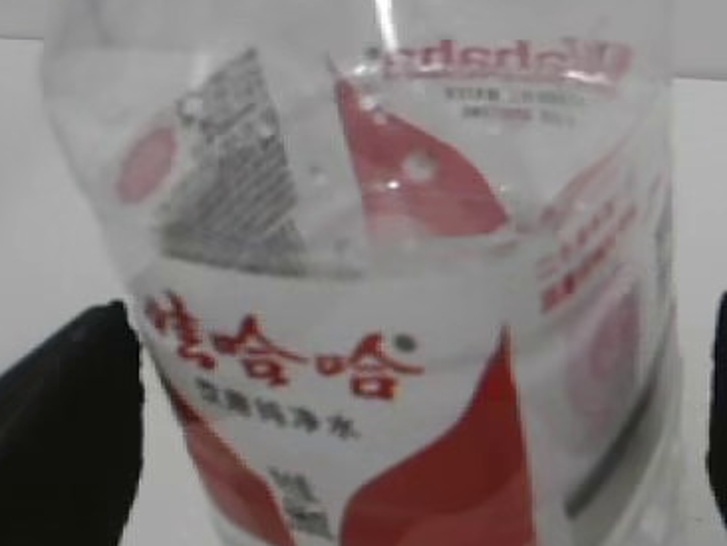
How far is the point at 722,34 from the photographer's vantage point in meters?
0.371

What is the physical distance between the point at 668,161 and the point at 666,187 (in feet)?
0.059

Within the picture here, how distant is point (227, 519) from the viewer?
0.134m

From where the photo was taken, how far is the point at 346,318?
92 millimetres

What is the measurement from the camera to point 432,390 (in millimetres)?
96

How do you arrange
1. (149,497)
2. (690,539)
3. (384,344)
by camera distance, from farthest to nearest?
(149,497), (690,539), (384,344)

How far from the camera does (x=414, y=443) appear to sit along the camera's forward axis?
0.101m

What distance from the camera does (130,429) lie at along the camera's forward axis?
0.122 metres

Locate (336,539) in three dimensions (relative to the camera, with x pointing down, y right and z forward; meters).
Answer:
(0.030, -0.003, 0.116)

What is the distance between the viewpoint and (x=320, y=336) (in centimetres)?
9.4

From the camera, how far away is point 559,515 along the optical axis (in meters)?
0.112

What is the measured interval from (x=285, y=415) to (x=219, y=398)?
1.0 cm

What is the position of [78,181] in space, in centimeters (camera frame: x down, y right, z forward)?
(-4.0, -12.1, 42.4)

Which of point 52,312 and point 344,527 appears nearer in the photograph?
point 344,527

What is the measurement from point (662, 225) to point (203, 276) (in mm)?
250

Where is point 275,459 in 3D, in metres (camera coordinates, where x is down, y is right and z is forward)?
(0.020, -0.010, 0.111)

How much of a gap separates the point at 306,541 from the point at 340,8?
0.353 meters

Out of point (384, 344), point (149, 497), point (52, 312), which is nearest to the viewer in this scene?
point (384, 344)

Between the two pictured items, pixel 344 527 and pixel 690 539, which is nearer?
pixel 344 527

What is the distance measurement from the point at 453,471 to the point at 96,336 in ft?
0.135

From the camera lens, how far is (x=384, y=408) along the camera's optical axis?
0.098m

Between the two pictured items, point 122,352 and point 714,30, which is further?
point 714,30
